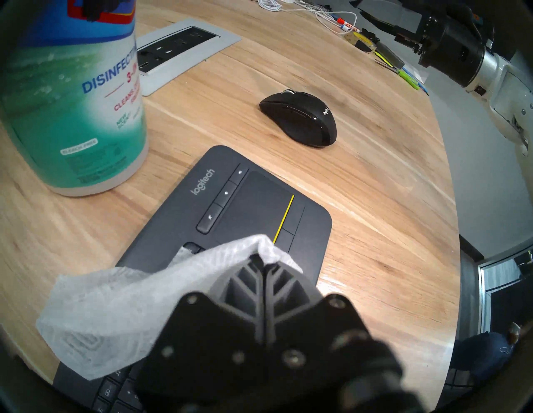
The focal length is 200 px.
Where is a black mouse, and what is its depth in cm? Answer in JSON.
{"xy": [300, 113], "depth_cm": 22.9}
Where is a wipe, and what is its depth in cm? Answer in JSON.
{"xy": [102, 320], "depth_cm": 10.4}
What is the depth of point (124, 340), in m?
0.105
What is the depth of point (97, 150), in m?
0.116
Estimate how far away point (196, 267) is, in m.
0.124
